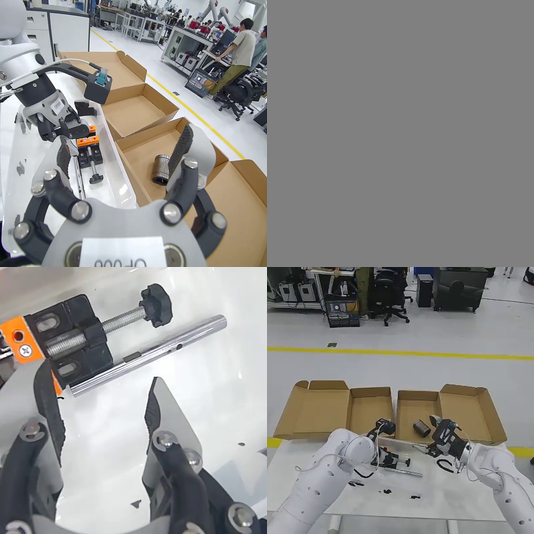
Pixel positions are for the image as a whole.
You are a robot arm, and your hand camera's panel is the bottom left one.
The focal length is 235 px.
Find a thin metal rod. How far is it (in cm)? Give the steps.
Location: (151, 350)
Endpoints: (72, 390), (225, 319)
Size in the image = sqrt((225 - 72)^2 + (390 - 319)^2) = 169 px
True size: about 15.4 cm
Depth = focal length * true size / size in the image = 235 * 15.4 / 169 = 21.4 cm
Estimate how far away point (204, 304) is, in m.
0.214
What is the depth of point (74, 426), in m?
0.214
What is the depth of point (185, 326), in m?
0.214
